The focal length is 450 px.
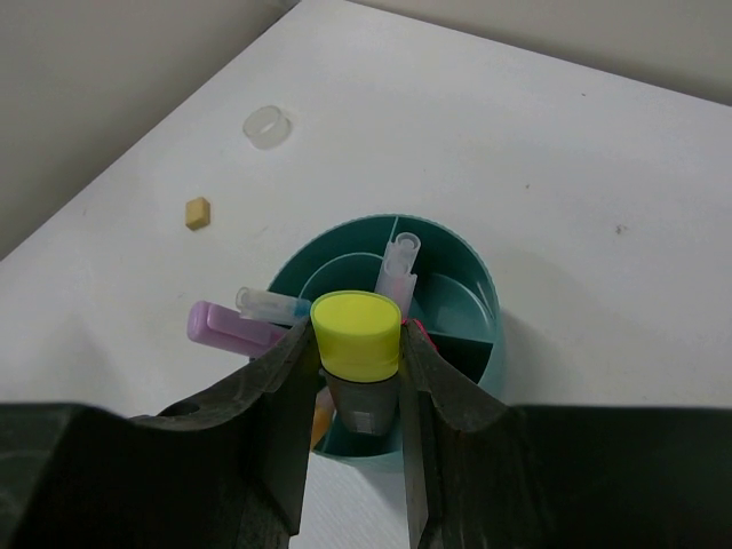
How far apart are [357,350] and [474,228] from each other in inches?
10.39

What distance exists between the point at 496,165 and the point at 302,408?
0.345 metres

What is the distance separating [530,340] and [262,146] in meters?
0.369

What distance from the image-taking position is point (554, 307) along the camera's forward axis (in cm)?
32.0

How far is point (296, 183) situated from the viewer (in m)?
0.471

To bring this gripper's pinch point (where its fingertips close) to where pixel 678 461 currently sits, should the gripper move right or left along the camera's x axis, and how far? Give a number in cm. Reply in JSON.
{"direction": "right", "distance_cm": 2.7}

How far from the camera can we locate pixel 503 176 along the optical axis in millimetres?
390

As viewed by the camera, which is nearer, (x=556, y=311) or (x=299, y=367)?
(x=299, y=367)

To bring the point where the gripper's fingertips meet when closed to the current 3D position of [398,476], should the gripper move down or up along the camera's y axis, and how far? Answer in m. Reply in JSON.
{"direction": "down", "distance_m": 0.117}

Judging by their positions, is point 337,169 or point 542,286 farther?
point 337,169

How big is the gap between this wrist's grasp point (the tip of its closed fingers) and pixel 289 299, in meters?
0.088

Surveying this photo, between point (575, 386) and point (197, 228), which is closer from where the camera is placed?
point (575, 386)

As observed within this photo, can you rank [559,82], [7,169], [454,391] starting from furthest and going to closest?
[7,169] > [559,82] > [454,391]

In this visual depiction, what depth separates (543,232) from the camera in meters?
0.352

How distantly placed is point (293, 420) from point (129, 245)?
49.8 cm

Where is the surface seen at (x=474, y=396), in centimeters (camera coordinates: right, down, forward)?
(1.8, 2.3, 8.4)

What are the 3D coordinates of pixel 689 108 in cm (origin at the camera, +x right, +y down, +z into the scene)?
(25.7, -13.4, 36.5)

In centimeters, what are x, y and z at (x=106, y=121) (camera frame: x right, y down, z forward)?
(-38.0, -21.1, 62.6)

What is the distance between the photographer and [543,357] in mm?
305

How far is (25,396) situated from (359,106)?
1.501 ft

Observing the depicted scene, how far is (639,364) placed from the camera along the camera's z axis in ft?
0.931

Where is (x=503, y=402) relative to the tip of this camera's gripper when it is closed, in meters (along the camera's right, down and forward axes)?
(0.091, 0.069, 0.151)

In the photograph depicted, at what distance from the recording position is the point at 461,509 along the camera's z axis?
0.047m

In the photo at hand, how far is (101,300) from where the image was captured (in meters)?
0.479

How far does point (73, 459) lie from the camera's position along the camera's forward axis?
0.033 m

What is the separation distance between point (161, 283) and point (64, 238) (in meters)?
0.204

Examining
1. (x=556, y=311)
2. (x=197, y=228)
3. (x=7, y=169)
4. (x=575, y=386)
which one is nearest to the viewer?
(x=575, y=386)
